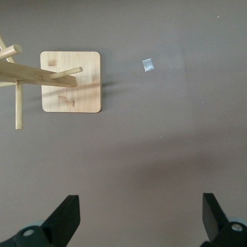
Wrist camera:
Tell me how far the end effector's fingertips are from the small scrap near (149, 65). (in centimetres) A rough figure will do. Say it as you would aloud.
Answer:
forty-four centimetres
